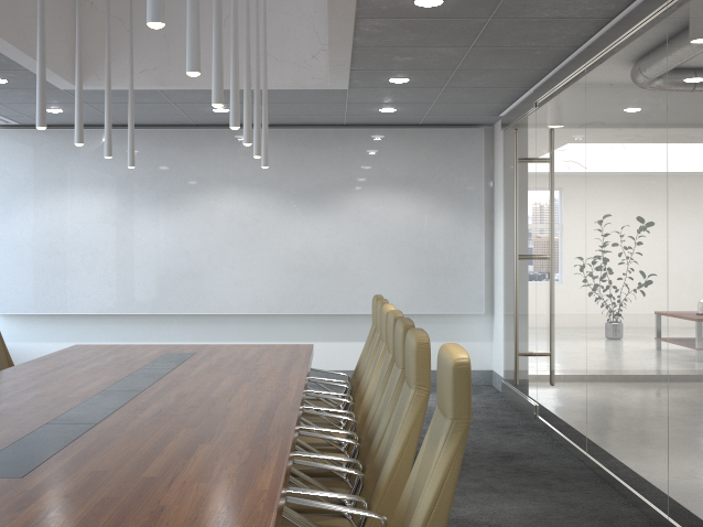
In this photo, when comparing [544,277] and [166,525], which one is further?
[544,277]

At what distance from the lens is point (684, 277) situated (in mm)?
5956

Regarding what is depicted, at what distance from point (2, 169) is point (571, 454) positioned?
27.5 feet

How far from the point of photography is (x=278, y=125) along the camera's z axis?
13.1m

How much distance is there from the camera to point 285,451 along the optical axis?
14.1 feet

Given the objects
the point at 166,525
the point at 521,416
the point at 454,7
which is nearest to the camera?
the point at 166,525

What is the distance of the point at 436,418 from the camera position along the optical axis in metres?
3.91

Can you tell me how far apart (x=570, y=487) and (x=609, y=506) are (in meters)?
0.57

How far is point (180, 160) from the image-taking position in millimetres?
12963

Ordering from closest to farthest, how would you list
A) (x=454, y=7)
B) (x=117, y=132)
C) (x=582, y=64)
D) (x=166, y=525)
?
(x=166, y=525), (x=454, y=7), (x=582, y=64), (x=117, y=132)

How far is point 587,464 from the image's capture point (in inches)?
322

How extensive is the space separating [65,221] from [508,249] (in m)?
5.82

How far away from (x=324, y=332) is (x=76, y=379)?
6.66 metres

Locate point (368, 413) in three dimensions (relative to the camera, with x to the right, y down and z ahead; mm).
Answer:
(110, 971, 6323)

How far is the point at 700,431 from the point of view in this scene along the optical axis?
18.8 feet

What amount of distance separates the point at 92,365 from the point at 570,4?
448cm

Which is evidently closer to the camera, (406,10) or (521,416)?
(406,10)

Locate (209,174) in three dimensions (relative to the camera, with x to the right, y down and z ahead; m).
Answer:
(-1.89, -1.18, 12.97)

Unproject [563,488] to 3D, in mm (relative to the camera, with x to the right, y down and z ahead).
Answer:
(1591, 1691, 7386)

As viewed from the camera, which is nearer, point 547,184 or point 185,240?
point 547,184

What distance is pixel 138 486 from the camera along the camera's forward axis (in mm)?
3634

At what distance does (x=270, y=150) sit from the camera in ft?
42.6

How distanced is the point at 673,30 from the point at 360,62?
3.35 m
